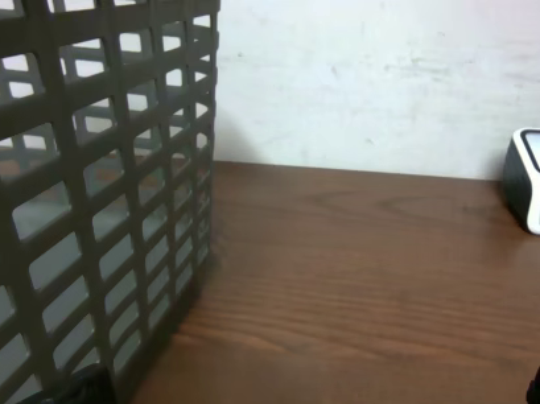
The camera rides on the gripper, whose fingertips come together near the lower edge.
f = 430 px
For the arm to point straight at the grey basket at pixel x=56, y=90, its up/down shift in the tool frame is 5.3 cm up.
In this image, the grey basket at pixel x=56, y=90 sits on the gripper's left.
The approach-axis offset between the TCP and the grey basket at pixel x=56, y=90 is 8.6 cm.
